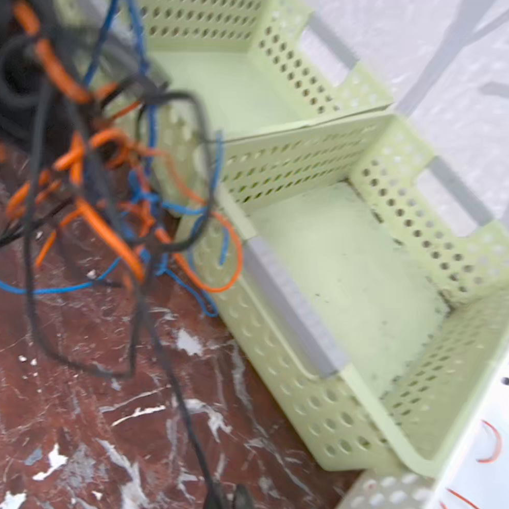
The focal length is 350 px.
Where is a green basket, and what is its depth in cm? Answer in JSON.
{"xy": [372, 310], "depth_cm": 33.2}
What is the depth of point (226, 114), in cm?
37.9
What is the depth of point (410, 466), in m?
0.16
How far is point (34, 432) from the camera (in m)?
0.18
